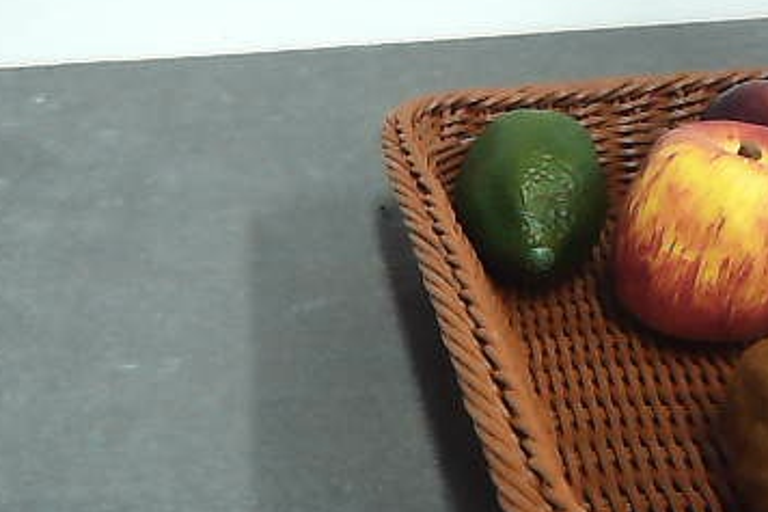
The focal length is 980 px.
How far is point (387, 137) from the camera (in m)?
0.395
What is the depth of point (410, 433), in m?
0.330
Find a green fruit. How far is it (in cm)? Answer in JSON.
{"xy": [531, 184], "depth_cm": 35.7}
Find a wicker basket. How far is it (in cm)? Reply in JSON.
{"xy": [594, 411], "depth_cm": 31.7}
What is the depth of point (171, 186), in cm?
51.3
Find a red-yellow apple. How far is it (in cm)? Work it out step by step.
Pixel: (736, 208)
Endpoints: (699, 339), (763, 125)
Size in pixels = √((763 − 699)² + (339 − 125)²) = 223 px
Physical size ≈ 7.5 cm
Distance from the camera = focal length × physical size / size in pixels = 980 × 7.5 / 223 = 33.0 cm
